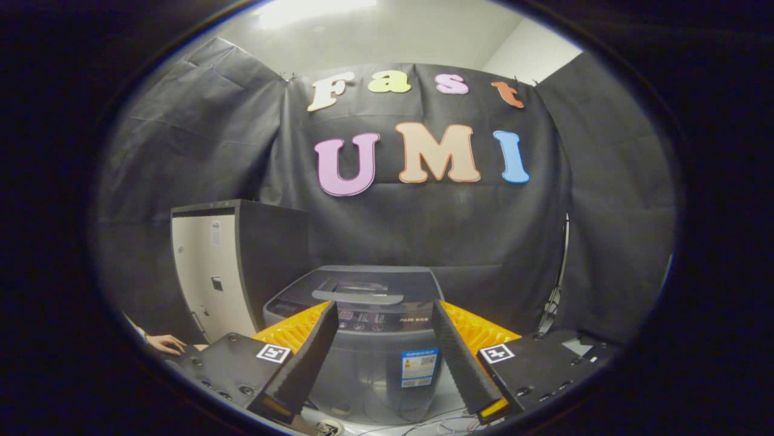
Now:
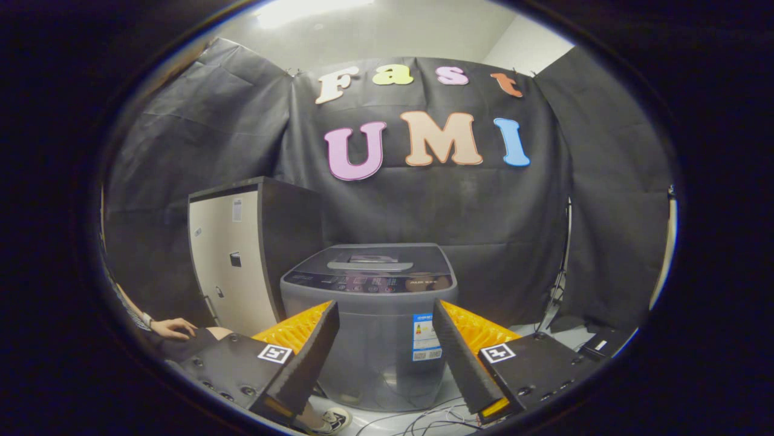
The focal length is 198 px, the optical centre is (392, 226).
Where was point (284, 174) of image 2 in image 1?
[272, 186]
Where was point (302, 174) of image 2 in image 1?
[290, 187]
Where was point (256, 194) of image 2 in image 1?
[233, 218]
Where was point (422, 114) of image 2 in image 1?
[419, 125]
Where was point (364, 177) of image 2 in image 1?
[355, 192]
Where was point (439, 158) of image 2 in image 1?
[435, 174]
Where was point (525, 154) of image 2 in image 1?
[524, 169]
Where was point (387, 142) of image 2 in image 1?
[380, 156]
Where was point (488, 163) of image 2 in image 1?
[486, 180]
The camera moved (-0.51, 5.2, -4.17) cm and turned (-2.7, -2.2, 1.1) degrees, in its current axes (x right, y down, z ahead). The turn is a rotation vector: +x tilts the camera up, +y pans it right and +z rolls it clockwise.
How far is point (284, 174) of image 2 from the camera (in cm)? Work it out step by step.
In image 1: (272, 186)
Lens distortion: too large to triangulate
Depth by eye ≈ 85.4 cm
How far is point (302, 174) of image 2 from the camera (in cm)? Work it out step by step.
In image 1: (290, 187)
Lens distortion: too large to triangulate
Depth by eye ≈ 88.0 cm
